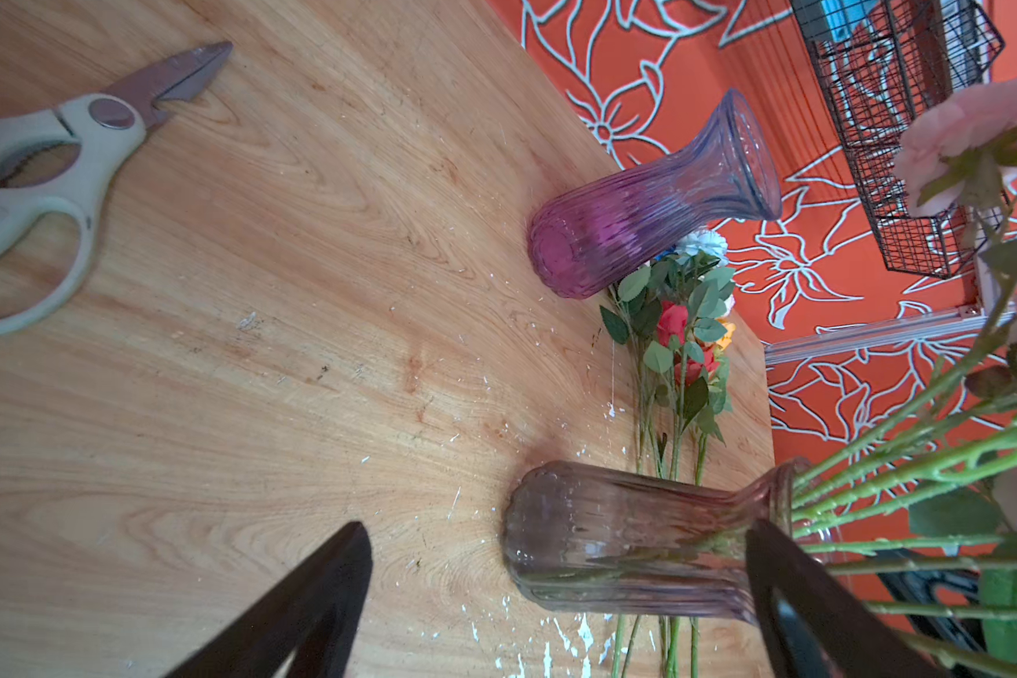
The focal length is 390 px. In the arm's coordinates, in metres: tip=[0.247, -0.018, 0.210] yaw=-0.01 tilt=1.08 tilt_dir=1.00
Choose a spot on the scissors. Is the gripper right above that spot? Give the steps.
Scissors: at (104, 121)
Where the gripper would land: (306, 510)
Offset right in the picture: about -0.129 m
Offset up in the picture: about 0.173 m
Picture right, in the arm's axes = (cos(yaw), sin(yaw)) = (cos(-0.01), sin(-0.01)) = (1.000, -0.010)
Picture up, in the arm's axes = (-sin(yaw), cos(yaw)) = (0.010, 1.000)
Move = offset right * picture right + offset up * picture up = -0.129 * (1.000, -0.010) + 0.173 * (0.010, 1.000) = (-0.127, 0.174) m
Goal = tip + move = (0.247, -0.018) + (-0.127, 0.174) = (0.120, 0.156) m
Distance to move = sqrt((-0.127)^2 + 0.174^2) = 0.215 m
Lined up (within 0.02 m)? 0.215 >= 0.02, so no
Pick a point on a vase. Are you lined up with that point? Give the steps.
Vase: at (614, 222)
Where the gripper would land: (306, 510)
Offset right in the picture: about 0.175 m
Offset up in the picture: about 0.217 m
Picture right, in the arm's axes = (cos(yaw), sin(yaw)) = (cos(-0.01), sin(-0.01)) = (1.000, -0.010)
Picture up, in the arm's axes = (-sin(yaw), cos(yaw)) = (0.010, 1.000)
Move = offset right * picture right + offset up * picture up = 0.175 * (1.000, -0.010) + 0.217 * (0.010, 1.000) = (0.177, 0.215) m
Goal = tip + move = (0.247, -0.018) + (0.177, 0.215) = (0.424, 0.197) m
Distance to move = sqrt(0.177^2 + 0.215^2) = 0.278 m
Lined up (within 0.02 m)? 0.278 >= 0.02, so no
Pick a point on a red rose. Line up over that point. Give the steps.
Red rose: at (676, 314)
Where the gripper would land: (306, 510)
Offset right in the picture: about 0.360 m
Offset up in the picture: about 0.199 m
Picture right, in the arm's axes = (cos(yaw), sin(yaw)) = (cos(-0.01), sin(-0.01)) = (1.000, -0.010)
Picture up, in the arm's axes = (-sin(yaw), cos(yaw)) = (0.010, 1.000)
Move = offset right * picture right + offset up * picture up = 0.360 * (1.000, -0.010) + 0.199 * (0.010, 1.000) = (0.362, 0.195) m
Goal = tip + move = (0.247, -0.018) + (0.362, 0.195) = (0.609, 0.177) m
Distance to move = sqrt(0.362^2 + 0.195^2) = 0.411 m
Lined up to begin with (within 0.02 m)? 0.411 >= 0.02, so no
